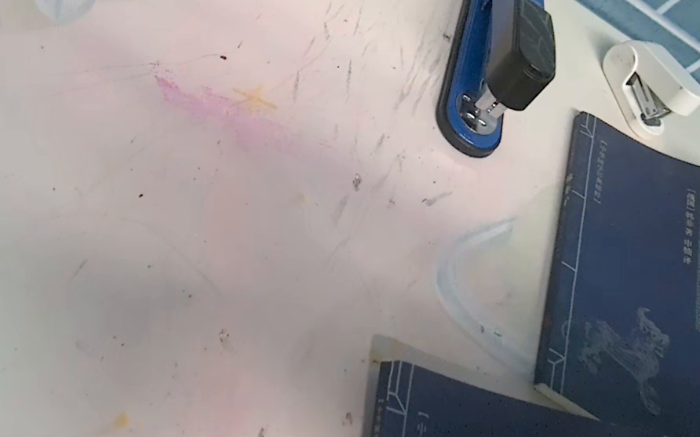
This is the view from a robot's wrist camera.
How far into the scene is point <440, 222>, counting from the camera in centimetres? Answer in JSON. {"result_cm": 28.3}
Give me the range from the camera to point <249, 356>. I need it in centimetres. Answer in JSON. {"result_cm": 21.6}
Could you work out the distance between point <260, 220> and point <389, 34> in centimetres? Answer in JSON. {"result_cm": 14.8}
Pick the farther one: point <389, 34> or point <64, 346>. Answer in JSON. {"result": "point <389, 34>"}
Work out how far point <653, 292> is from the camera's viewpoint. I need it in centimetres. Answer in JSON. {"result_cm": 31.0}
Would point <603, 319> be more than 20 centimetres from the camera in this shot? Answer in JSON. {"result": true}
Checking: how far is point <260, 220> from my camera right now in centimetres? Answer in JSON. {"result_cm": 23.9}
